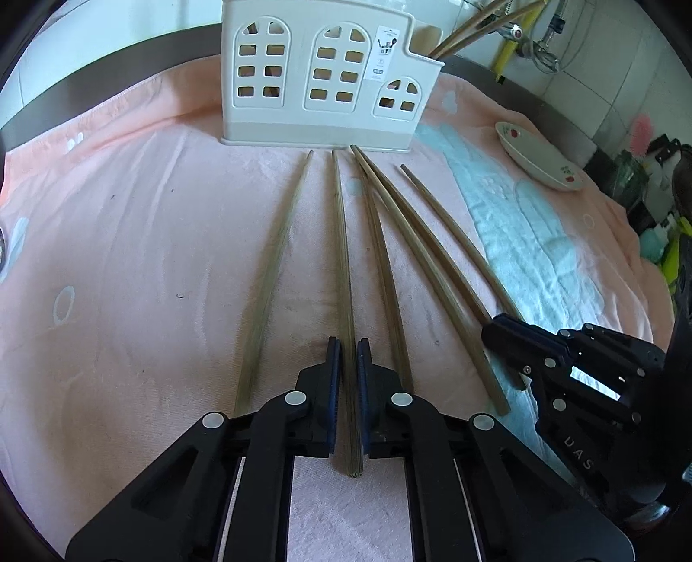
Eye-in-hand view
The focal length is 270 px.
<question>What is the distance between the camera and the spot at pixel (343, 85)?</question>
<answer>Roughly 0.177 metres.</answer>
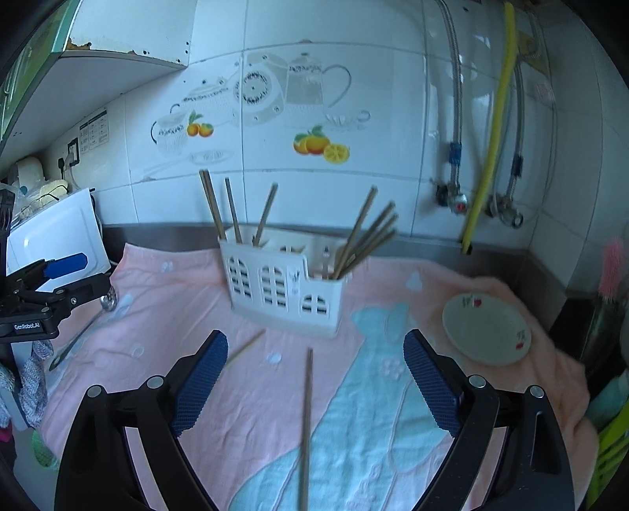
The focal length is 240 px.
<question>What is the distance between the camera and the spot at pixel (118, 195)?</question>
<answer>Roughly 0.475 metres.</answer>
